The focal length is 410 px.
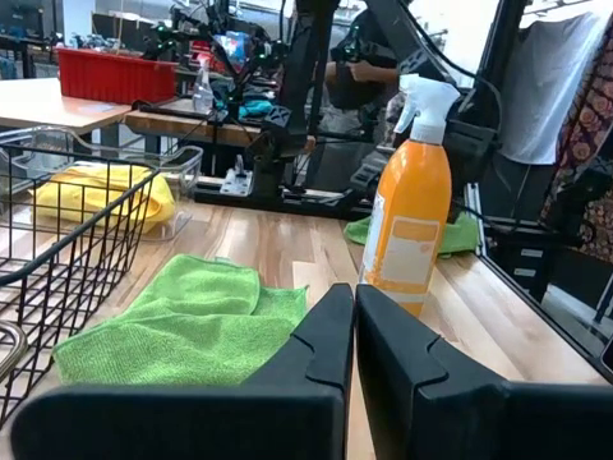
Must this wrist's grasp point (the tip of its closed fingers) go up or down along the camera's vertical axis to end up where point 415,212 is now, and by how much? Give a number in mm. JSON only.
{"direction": "up", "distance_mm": 38}

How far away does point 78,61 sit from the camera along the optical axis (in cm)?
190.2

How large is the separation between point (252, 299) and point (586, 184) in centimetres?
67.5

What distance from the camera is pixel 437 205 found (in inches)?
16.51

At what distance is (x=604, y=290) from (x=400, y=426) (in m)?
2.756

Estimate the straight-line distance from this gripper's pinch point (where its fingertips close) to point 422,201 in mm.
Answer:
329

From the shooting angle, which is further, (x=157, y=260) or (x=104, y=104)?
(x=104, y=104)

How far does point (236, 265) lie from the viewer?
0.517 meters

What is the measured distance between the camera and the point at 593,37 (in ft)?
7.846

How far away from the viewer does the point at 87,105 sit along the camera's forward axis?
1.775 meters

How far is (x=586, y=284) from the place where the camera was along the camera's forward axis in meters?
2.359

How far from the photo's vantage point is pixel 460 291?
54.2 cm

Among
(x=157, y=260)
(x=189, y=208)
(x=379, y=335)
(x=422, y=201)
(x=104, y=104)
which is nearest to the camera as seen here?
(x=379, y=335)

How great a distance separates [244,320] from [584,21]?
3.090 metres

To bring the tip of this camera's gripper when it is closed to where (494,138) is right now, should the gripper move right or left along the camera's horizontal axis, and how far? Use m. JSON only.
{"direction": "right", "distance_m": 0.241}

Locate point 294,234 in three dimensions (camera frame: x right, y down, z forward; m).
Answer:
(-0.019, 0.007, 0.660)

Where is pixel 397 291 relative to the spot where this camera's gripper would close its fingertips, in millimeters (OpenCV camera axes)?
(88, 49, 349)

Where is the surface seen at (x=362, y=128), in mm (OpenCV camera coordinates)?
(252, -457, 1863)

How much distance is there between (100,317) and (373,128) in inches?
64.45

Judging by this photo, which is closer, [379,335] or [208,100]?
[379,335]

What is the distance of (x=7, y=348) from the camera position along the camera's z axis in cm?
33.7

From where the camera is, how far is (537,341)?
0.449 m

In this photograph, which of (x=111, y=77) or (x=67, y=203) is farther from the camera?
(x=111, y=77)

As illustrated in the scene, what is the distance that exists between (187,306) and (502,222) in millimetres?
651

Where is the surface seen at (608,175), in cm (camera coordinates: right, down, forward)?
(54.8, -9.8, 72.6)

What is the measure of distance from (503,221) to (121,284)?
2.303 feet

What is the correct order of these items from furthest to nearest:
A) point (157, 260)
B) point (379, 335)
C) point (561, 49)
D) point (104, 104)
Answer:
point (561, 49) > point (104, 104) > point (157, 260) > point (379, 335)
